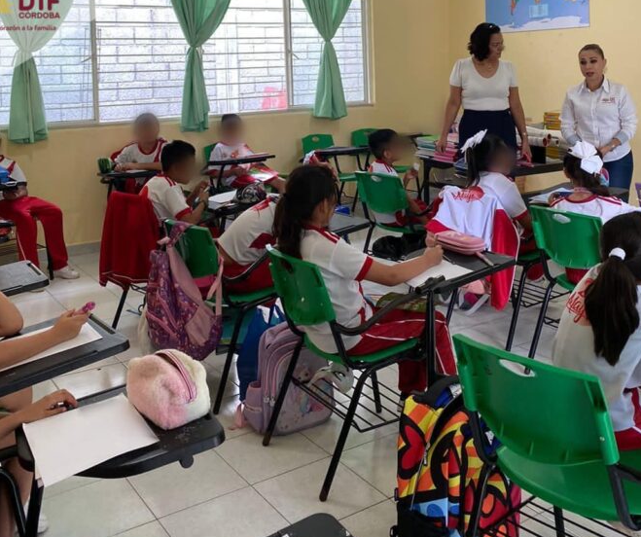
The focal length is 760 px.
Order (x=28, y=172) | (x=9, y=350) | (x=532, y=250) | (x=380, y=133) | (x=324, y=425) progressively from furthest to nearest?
(x=28, y=172)
(x=380, y=133)
(x=532, y=250)
(x=324, y=425)
(x=9, y=350)

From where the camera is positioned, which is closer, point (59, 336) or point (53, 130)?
point (59, 336)

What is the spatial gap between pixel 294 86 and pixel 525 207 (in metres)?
3.42

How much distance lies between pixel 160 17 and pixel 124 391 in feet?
16.0

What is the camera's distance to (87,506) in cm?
238

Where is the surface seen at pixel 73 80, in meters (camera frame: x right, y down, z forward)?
(-1.82, -1.39, 5.54)

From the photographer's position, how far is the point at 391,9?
6.90 m

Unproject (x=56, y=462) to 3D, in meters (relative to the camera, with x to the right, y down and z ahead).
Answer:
(-0.42, 0.31, 1.21)

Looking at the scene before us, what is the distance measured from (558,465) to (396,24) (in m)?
6.01

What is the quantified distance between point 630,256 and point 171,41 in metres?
4.74

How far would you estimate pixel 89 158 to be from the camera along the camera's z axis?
5648 mm

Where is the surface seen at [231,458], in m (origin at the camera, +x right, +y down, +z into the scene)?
(-0.31, 0.67, 2.65)

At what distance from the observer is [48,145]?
5.48 m

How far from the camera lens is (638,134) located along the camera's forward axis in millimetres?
5647

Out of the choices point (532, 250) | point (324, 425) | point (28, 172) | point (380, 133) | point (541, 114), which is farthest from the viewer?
point (541, 114)

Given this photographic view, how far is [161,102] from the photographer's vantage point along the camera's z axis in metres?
5.92

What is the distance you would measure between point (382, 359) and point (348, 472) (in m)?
0.41

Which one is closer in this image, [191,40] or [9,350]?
[9,350]

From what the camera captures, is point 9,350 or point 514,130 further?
point 514,130

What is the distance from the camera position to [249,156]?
5482mm

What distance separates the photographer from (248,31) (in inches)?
246

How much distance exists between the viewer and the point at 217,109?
6.17m

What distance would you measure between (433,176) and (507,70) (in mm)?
2196
